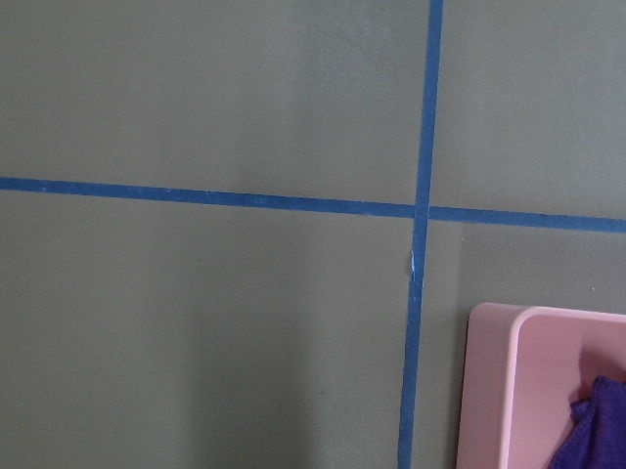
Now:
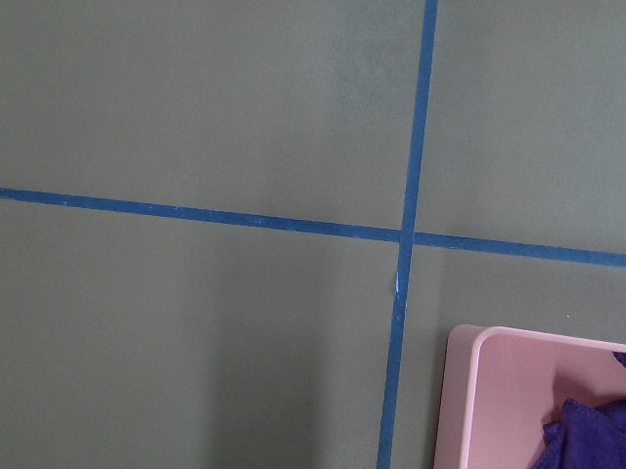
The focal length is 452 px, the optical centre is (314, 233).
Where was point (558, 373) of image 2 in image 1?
[584, 349]
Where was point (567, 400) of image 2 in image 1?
[598, 377]
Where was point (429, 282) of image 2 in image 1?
[447, 259]
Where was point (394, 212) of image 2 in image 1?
[407, 186]
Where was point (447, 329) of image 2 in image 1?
[468, 308]
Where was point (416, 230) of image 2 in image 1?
[431, 204]
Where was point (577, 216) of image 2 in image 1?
[601, 182]
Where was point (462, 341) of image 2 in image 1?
[487, 320]
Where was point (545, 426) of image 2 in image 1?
[572, 404]
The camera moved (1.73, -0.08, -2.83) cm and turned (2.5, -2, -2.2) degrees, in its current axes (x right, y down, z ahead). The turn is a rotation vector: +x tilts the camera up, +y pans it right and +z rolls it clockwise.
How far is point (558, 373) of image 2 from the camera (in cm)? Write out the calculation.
In image 1: (584, 349)
Lens distortion: small
Corrected for the turn = (584, 349) rotated by (-2.5, 2, 2.2) degrees = (604, 384)
Disparity in x = 604 - 558 = 46 px
Pixels from centre = 604 - 314 = 290 px
Depth = (focal length · move right - pixels from centre · move ahead) / disparity = (452 · 1.73 - 290 · (-2.83)) / 46 = (781.96 - (-820.7)) / 46 = 1602.66 / 46 = 34.8 cm
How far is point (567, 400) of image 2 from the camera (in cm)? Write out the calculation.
In image 1: (598, 377)
Lens distortion: small
Corrected for the turn = (598, 377) rotated by (-2.5, 2, 2.2) degrees = (619, 414)
Disparity in x = 619 - 567 = 52 px
Pixels from centre = 619 - 314 = 305 px
Depth = (focal length · move right - pixels from centre · move ahead) / disparity = (452 · 1.73 - 305 · (-2.83)) / 52 = (781.96 - (-863.15)) / 52 = 1645.11 / 52 = 31.6 cm
